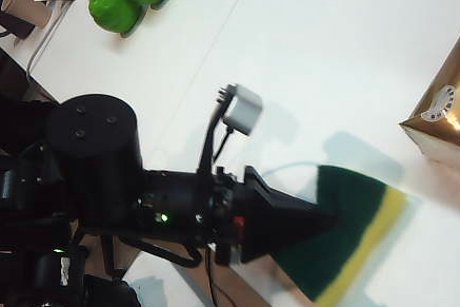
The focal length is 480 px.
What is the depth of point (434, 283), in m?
0.322
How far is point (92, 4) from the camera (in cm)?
79.8
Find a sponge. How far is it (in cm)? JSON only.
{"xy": [345, 227], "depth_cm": 37.5}
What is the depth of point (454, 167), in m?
0.334
